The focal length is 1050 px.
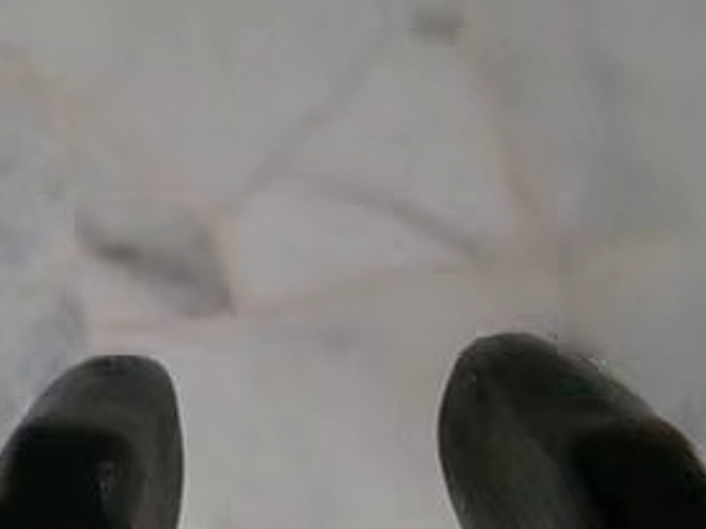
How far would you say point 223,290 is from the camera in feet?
2.282

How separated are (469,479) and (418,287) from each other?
0.590m

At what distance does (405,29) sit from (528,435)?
25.80 inches

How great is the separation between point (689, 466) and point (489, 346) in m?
0.032

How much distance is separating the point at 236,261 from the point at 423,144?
0.479 ft

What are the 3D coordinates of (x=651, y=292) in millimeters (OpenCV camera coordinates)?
(185, 19, 675)

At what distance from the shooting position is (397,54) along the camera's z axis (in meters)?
0.709

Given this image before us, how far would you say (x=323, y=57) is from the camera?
714 mm

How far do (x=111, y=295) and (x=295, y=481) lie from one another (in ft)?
0.586

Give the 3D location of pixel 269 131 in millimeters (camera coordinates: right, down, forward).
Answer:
(-57, -90, 709)

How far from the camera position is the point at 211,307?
0.695 m

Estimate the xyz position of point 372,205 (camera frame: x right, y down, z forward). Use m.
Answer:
(0.011, -0.038, 0.695)

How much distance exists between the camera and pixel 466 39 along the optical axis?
2.323ft

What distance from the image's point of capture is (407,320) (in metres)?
0.684

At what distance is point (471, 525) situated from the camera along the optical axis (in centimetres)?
9.6

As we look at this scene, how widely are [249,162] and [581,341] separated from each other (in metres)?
0.247

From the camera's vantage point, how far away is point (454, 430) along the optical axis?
10.2 centimetres

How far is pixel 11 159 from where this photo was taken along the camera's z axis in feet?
2.390
